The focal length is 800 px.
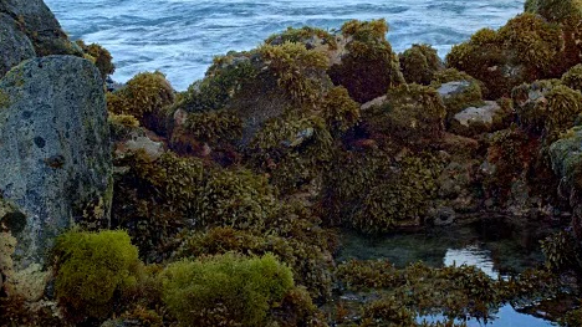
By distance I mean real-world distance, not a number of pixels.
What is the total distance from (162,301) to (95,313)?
0.64 meters

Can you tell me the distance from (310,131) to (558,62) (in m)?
5.03

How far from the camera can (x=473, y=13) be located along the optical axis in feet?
76.1

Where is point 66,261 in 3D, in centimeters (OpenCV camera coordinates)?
(-187, 82, 662)

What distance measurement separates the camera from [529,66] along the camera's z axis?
1297 cm

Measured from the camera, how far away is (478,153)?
37.0ft

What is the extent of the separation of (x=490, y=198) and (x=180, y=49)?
465 inches

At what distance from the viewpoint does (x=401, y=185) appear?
10.8 meters

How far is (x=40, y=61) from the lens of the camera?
23.6 ft

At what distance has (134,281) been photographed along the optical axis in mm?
6573

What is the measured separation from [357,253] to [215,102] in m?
2.89

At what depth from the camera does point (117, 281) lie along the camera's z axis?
6.52 metres

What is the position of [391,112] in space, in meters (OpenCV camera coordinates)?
(1.43, -0.73, 11.38)

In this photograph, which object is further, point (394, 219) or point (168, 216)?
point (394, 219)

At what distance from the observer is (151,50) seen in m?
20.7

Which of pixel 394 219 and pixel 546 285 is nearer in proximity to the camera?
pixel 546 285

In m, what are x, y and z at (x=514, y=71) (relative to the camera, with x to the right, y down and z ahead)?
(3.63, -1.50, 12.99)

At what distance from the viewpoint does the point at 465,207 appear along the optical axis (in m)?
10.8

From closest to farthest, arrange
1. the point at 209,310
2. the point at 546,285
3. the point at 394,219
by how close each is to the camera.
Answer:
1. the point at 209,310
2. the point at 546,285
3. the point at 394,219

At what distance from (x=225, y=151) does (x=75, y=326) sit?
180 inches

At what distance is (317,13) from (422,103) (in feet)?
44.2

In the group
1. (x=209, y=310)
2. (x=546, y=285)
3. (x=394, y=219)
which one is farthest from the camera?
(x=394, y=219)
